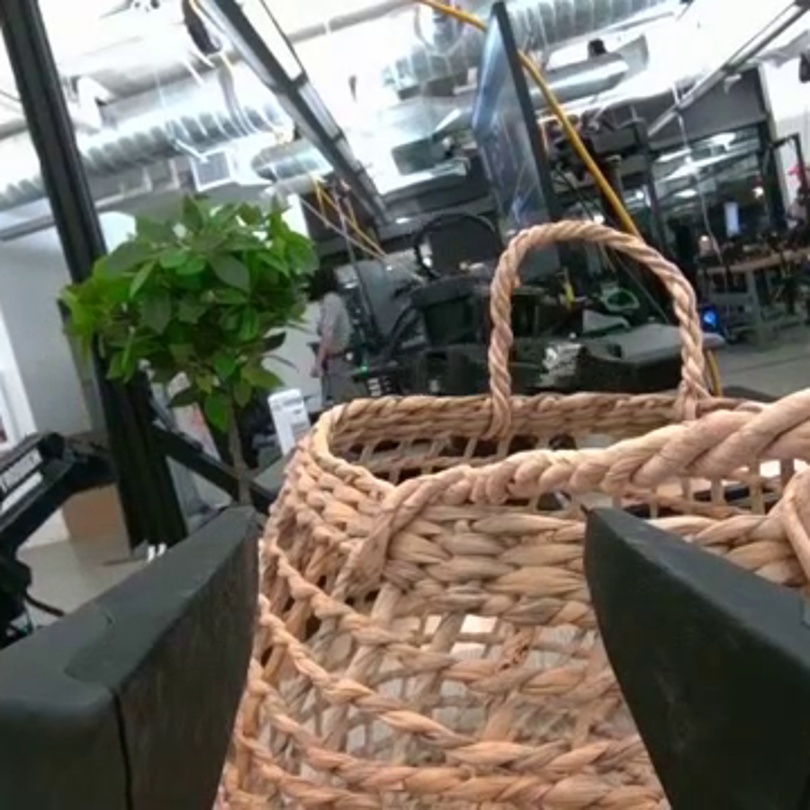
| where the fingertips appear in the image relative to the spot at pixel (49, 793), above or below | above |
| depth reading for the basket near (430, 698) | 19.4 cm |
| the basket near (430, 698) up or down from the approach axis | down |
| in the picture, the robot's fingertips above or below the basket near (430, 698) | above |
